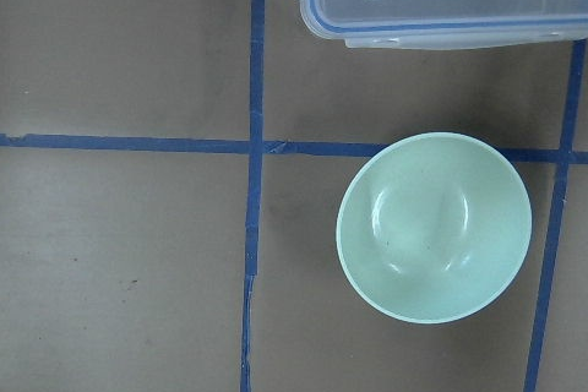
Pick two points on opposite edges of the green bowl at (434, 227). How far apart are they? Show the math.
Real size: about 13.6 cm
Edges: (363, 299), (504, 158)
Size in the image = sqrt((504 - 363)^2 + (299 - 158)^2) = 199 px
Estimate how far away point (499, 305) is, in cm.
46.6
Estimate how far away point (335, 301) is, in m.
0.465
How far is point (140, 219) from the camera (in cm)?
45.0
